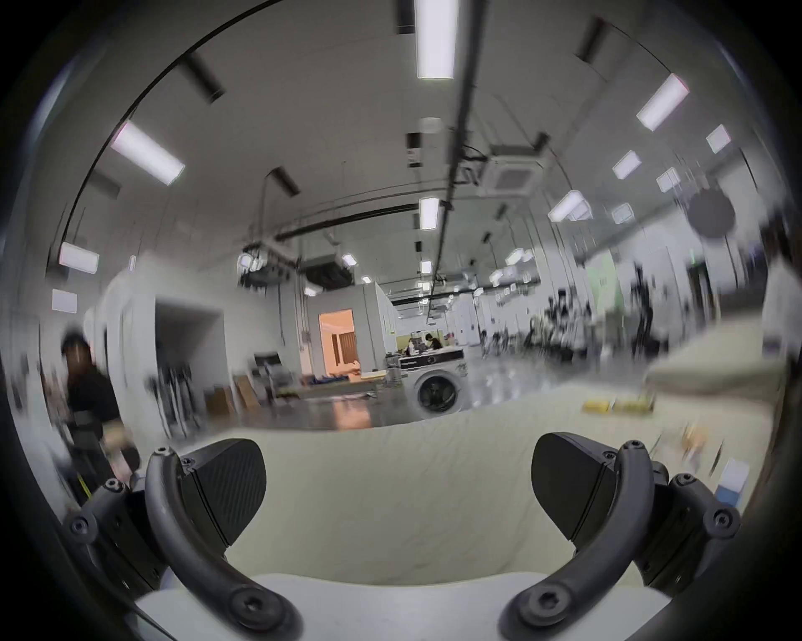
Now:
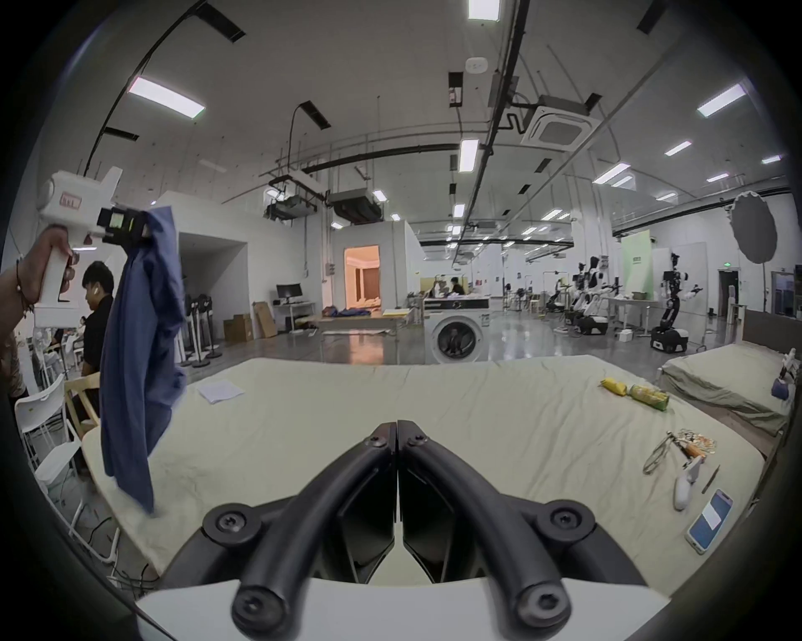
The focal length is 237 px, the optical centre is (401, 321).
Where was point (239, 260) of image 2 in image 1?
[216, 329]
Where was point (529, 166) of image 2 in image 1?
[488, 215]
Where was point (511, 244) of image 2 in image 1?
[481, 291]
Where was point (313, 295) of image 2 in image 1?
[292, 363]
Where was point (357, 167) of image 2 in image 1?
[326, 233]
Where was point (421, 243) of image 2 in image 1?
[393, 303]
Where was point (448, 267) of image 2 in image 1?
[423, 322]
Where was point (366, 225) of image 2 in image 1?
[339, 290]
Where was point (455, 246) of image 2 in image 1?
[427, 301]
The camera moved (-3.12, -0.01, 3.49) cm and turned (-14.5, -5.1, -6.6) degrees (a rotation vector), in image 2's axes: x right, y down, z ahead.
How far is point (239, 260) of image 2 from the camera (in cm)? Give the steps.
Same point in image 1: (216, 329)
Lens distortion: too large to triangulate
Depth by eye ≈ 476.9 cm
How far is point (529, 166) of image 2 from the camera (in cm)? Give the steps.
Same point in image 1: (488, 215)
Lens distortion: too large to triangulate
Depth by eye ≈ 636.7 cm
